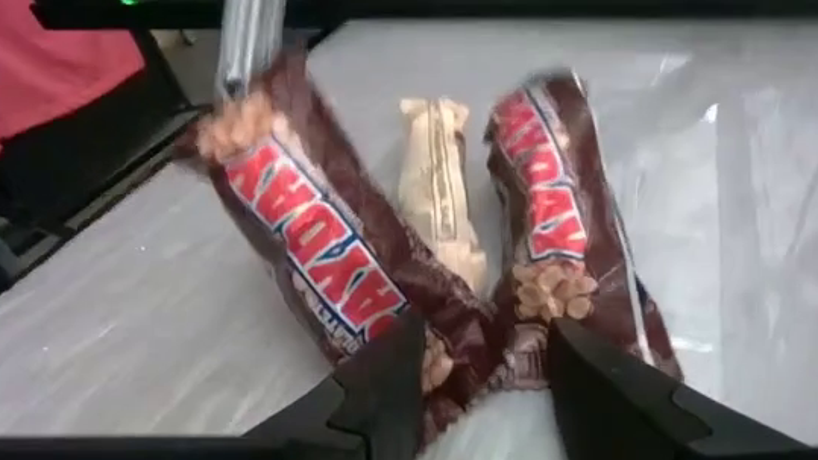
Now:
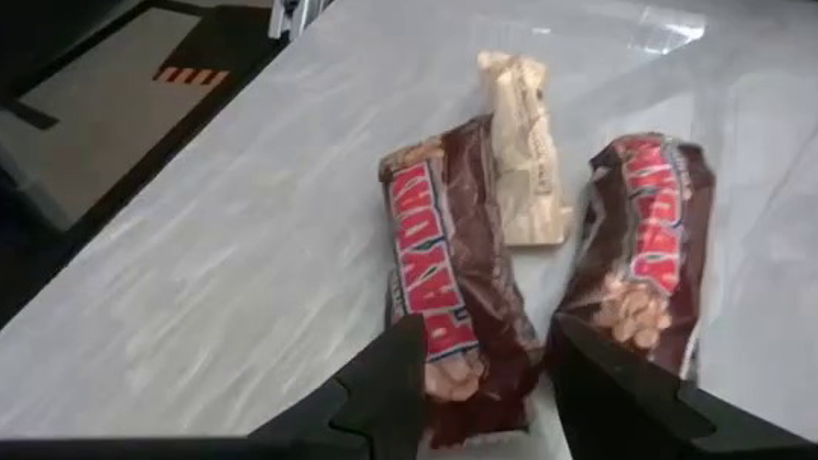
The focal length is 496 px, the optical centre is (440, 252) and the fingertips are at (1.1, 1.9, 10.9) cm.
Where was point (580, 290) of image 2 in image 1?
[504, 288]
